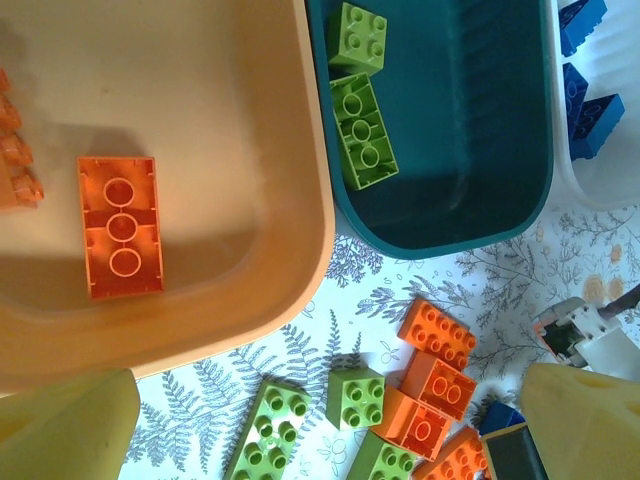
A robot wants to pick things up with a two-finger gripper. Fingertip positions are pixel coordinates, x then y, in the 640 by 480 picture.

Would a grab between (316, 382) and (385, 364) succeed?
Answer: Yes

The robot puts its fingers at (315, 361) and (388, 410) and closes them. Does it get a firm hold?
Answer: No

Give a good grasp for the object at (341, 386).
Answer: [[303, 401], [395, 371]]

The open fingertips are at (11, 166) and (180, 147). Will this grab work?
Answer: No

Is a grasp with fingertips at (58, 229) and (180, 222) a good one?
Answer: Yes

